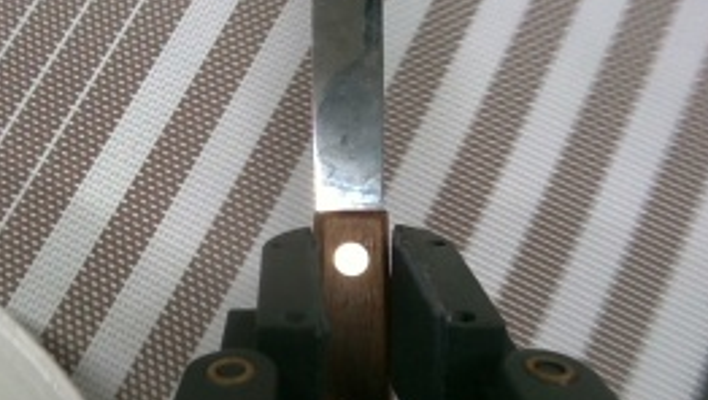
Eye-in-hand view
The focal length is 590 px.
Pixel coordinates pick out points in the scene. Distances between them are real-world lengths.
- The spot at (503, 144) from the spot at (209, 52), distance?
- 8 cm
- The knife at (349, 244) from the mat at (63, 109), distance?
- 10 cm
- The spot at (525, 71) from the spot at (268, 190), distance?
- 7 cm
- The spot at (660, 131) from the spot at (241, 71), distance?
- 11 cm
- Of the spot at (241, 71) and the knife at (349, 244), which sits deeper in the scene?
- the spot at (241, 71)
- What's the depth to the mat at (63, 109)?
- 14 cm
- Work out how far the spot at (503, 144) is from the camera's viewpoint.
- 15 cm
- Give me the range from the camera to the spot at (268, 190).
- 14 cm
